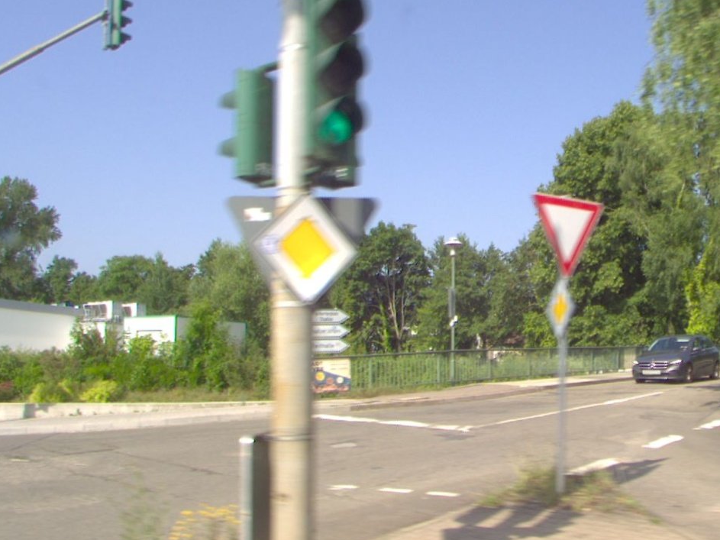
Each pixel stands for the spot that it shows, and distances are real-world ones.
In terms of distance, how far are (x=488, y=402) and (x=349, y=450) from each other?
774 centimetres

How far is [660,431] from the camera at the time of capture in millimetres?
11736

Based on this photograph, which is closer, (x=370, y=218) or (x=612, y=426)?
(x=370, y=218)

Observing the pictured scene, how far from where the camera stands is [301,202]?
4.00 m

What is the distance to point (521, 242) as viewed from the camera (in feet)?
192

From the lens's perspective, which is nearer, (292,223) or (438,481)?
(292,223)

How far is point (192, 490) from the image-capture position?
27.7ft

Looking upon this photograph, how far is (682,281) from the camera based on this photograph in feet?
134

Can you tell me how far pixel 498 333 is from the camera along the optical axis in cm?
5867

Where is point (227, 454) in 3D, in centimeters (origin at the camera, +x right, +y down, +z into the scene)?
(-191, 260, 1119)

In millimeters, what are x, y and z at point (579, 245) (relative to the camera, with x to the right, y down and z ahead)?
(2081, -235, 6947)

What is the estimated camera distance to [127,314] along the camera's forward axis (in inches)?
3252

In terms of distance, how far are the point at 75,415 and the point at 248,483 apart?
1041 cm

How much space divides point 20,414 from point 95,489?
10166mm

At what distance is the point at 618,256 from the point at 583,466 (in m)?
38.6

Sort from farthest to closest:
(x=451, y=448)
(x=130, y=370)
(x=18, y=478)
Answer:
(x=130, y=370) > (x=451, y=448) > (x=18, y=478)

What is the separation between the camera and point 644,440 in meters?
10.8

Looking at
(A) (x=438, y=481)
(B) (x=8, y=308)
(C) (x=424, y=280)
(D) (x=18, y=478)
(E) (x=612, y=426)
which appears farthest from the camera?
(B) (x=8, y=308)

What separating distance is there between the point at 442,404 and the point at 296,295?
14529 millimetres

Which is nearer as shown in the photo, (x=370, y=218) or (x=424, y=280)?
(x=370, y=218)

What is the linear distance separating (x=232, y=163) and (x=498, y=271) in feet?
192

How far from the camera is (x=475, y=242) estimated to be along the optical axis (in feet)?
203

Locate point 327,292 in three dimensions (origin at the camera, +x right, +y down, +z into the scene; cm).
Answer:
(-16, 12, 406)
